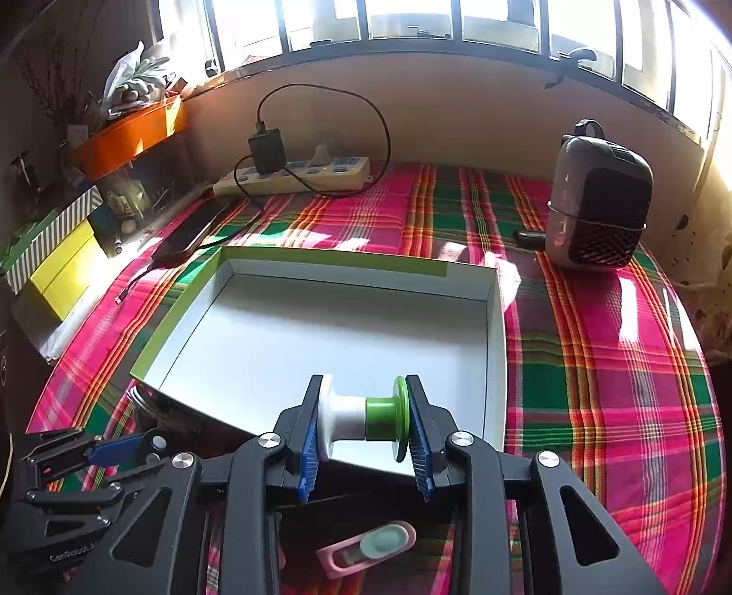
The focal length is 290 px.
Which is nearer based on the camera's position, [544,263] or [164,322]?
[164,322]

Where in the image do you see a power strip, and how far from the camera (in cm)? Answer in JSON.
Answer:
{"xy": [338, 178], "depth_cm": 37.4}

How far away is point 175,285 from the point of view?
277mm

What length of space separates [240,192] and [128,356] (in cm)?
30.2

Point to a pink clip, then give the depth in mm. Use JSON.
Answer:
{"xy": [369, 545], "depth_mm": 97}

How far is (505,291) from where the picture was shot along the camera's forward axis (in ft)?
0.757

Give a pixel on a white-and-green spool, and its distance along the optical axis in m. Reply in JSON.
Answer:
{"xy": [361, 417], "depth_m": 0.092}

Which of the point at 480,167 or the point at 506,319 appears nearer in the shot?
the point at 506,319

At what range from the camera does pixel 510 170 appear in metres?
0.414

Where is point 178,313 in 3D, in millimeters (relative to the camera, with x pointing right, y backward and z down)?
(-154, -204, 12)

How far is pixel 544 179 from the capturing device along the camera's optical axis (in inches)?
15.75

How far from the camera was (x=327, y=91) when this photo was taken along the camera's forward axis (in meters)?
0.392

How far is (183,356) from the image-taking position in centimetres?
20.6

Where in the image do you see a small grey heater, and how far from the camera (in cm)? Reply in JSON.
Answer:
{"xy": [599, 204], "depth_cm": 18.2}

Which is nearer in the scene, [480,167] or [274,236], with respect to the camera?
[274,236]

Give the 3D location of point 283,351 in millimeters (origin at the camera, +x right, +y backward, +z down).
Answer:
(-60, -204, 39)

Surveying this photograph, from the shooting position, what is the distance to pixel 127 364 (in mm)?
206

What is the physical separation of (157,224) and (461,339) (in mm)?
523

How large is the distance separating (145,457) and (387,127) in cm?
48.7

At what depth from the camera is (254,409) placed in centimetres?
17.3

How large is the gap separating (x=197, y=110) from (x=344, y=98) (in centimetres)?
31.5
